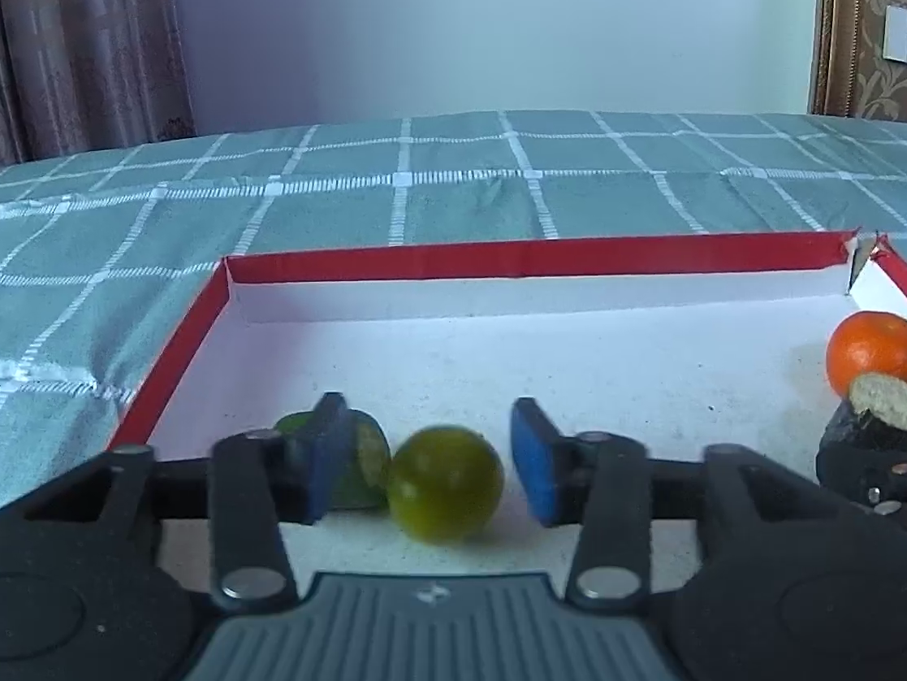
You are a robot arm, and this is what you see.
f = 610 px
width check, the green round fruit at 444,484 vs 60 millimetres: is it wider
no
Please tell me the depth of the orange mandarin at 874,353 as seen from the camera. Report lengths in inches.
7
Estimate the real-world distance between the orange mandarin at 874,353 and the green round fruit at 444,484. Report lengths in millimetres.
171
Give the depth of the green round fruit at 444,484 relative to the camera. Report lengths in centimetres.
14
